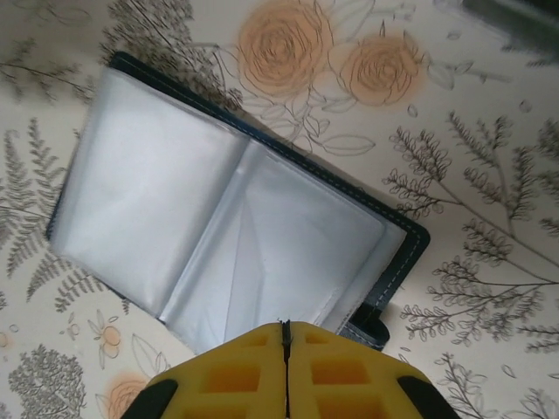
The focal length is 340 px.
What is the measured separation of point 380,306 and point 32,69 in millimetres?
208

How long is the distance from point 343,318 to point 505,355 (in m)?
0.06

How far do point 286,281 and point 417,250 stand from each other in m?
0.05

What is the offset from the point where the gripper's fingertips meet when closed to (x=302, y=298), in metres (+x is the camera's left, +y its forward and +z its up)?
(-0.007, 0.041, 0.001)

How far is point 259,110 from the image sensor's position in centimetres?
14.6

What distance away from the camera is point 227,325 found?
0.15 m

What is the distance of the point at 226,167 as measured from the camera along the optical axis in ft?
0.46

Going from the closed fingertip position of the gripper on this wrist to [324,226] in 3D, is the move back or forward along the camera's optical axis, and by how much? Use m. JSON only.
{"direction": "forward", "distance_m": 0.038}

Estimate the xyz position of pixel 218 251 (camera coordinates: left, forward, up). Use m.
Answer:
(0.027, 0.145, -0.018)

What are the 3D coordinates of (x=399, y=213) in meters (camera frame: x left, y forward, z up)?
(-0.046, 0.133, -0.002)

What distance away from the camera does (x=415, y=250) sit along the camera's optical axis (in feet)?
0.43

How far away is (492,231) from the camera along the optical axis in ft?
0.41

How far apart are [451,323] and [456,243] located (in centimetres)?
3.2

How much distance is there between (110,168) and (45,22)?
9.0cm

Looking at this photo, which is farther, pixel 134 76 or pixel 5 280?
pixel 5 280

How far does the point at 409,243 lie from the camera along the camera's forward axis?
0.13 metres

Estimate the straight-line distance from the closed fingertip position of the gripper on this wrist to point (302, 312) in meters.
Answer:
0.04

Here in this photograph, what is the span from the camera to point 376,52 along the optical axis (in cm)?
13.1

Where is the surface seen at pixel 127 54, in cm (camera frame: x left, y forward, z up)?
(7.3, 16.0, 7.3)

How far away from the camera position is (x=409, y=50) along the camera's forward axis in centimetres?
12.8

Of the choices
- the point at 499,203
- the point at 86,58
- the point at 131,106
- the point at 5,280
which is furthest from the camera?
the point at 5,280

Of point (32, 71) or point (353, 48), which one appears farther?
point (32, 71)

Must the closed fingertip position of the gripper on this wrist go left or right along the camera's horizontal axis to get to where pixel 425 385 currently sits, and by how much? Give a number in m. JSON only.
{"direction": "right", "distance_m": 0.025}

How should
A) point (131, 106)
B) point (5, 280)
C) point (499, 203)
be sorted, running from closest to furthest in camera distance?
point (499, 203) → point (131, 106) → point (5, 280)

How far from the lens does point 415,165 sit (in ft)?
0.43

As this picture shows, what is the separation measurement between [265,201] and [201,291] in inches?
1.98
